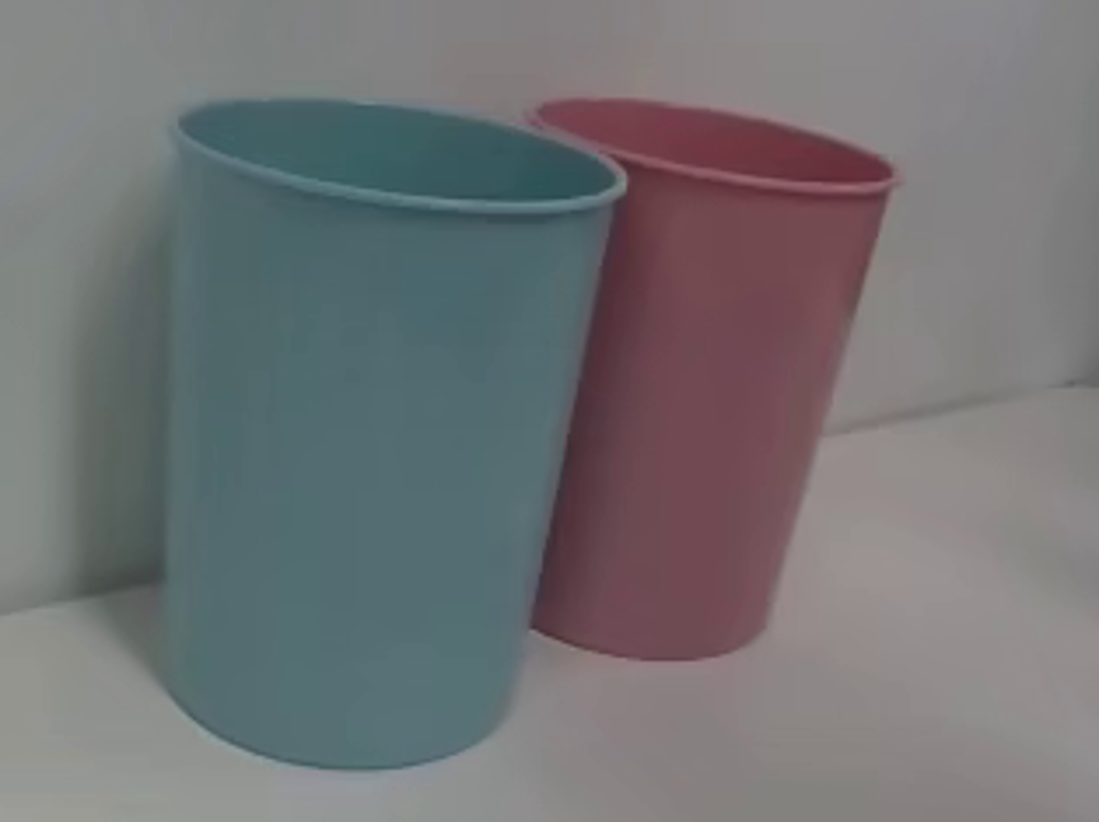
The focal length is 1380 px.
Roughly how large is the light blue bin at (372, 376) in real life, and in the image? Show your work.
Physical size ≈ 26.5 cm
Opposite edges: (371, 768), (402, 111)
Size in the image = √((402 - 371)² + (768 - 111)²) = 658 px
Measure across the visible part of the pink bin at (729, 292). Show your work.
Physical size ≈ 25.8 cm
Opposite edges: (714, 110), (714, 655)
Size in the image = 655 - 110 = 545 px
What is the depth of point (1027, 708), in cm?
60.6
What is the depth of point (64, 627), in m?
0.575
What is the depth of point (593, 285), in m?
0.491
